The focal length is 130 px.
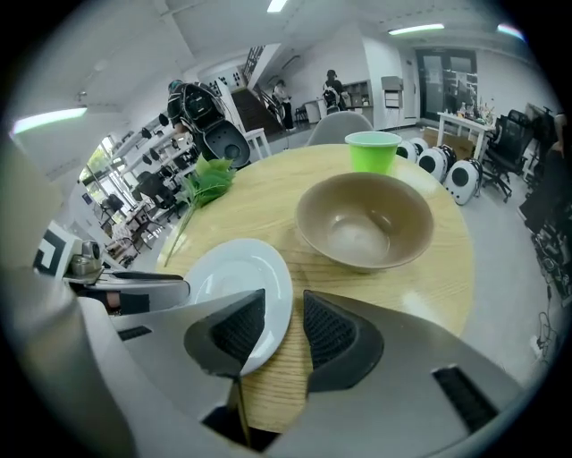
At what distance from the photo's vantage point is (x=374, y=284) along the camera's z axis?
9.9 centimetres

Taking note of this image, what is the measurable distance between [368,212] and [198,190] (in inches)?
14.46

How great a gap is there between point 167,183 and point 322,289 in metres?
3.138

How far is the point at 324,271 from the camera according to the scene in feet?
0.405

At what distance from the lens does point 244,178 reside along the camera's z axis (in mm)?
378

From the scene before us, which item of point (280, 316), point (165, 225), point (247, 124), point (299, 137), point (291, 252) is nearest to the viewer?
point (280, 316)

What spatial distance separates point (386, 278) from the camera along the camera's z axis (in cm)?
9.7

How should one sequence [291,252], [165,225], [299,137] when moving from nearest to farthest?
[291,252] < [165,225] < [299,137]

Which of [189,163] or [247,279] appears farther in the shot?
[189,163]

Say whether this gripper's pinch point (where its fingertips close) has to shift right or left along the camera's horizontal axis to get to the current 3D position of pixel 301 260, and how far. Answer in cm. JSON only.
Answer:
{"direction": "right", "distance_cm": 2.4}

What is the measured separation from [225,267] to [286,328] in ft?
0.290

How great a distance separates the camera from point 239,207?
26.4 cm

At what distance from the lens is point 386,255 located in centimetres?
10.5

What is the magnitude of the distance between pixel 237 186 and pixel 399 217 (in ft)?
1.167

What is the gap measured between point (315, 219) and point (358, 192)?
6.0 cm

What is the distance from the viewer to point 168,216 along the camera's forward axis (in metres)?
2.379

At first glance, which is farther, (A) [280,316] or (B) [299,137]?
(B) [299,137]

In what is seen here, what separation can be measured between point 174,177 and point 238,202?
9.759 feet

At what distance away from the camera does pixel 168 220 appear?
2.358 m

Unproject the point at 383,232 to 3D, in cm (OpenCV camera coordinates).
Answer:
(10.0, 0.6, 12.1)

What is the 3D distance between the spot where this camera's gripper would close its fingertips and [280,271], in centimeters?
2.0

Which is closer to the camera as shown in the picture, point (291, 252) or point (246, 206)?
point (291, 252)

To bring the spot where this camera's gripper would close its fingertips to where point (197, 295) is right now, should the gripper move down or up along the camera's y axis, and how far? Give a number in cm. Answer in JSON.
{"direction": "down", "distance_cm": 2.6}

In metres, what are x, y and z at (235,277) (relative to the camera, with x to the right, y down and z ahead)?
(-0.053, 0.054, 0.132)

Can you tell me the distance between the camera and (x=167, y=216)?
2.385 metres

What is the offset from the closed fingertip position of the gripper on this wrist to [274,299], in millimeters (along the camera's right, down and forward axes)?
(-3, 11, 4)

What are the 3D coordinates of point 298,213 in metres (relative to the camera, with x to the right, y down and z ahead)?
(0.012, -0.012, 0.124)
